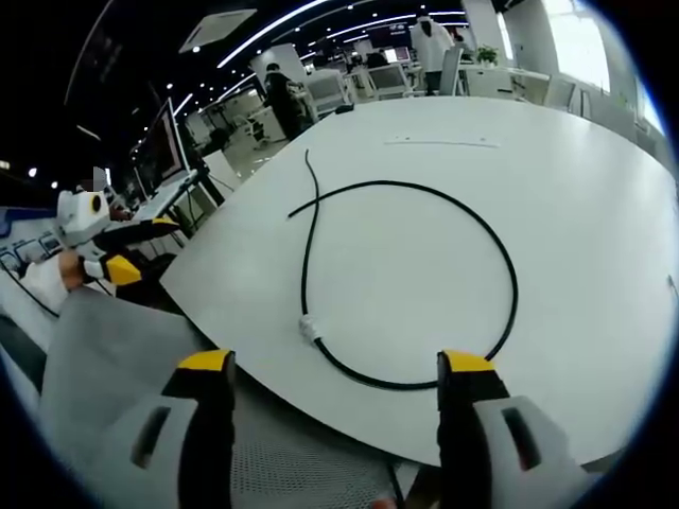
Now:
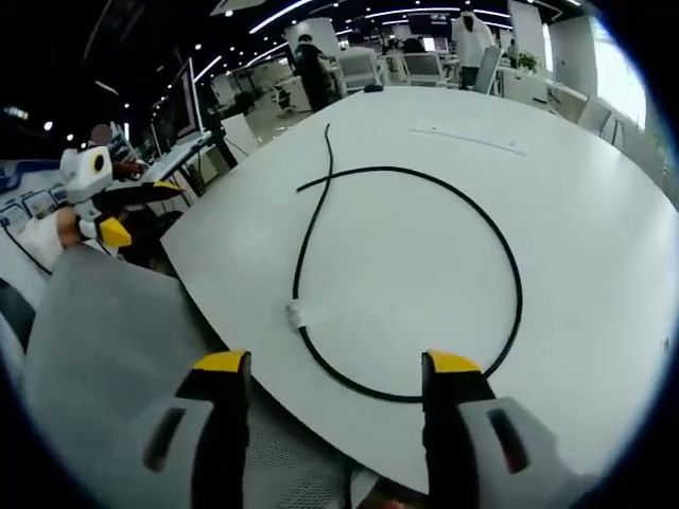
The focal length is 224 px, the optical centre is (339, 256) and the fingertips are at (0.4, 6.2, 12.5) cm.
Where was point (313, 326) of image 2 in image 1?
[326, 336]
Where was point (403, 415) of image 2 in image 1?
[422, 401]
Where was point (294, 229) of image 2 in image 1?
[292, 253]
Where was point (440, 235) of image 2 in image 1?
[433, 237]
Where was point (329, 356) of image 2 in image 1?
[346, 361]
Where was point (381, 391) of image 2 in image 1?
[399, 383]
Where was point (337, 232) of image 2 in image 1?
[334, 250]
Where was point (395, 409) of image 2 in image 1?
[414, 397]
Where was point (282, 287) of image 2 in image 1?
[290, 306]
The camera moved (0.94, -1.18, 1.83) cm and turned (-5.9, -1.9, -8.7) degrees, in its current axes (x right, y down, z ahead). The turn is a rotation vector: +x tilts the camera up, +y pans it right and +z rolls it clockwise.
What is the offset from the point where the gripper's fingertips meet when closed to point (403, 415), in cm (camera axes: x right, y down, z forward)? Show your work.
In image 1: (422, 401)
Lens distortion: noticeable, but triangulation still works here
Corrected for the turn = (422, 401) rotated by (5.9, 1.9, 8.7) degrees = (405, 382)
Shift in y = 382 - 415 = -33 px
Pixels from centre = 382 - 256 = 126 px
Depth = (focal length * move down - pixels from centre * move ahead) / shift = (224 * (-1.18) - 126 * 1.83) / (-33) = (-264.32 - 230.58) / (-33) = -494.9 / (-33) = 15.0 cm
Right of the camera ≈ 5.5 cm
Down from the camera ≈ 13.6 cm
Offset = (right, down, depth) - fingertips = (5.5, 13.6, 15.0) - (0.4, 6.2, 12.5) = (5.1, 7.4, 2.5) cm
Would the fingertips close on that exact spot? no
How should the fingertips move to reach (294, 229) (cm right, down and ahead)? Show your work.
In image 1: (292, 253)
Lens distortion: small
Corrected for the turn = (292, 253) rotated by (5.9, 1.9, 8.7) degrees = (302, 223)
Shift in x = 302 - 294 = 8 px, too small to triangulate
Depth ≈ 33.1 cm
Right of the camera ≈ -6.8 cm
Down from the camera ≈ -4.0 cm
Offset = (right, down, depth) - fingertips = (-6.8, -4.0, 33.1) - (0.4, 6.2, 12.5) = (-7.2, -10.2, 20.6) cm
Would the fingertips close on that exact spot? no
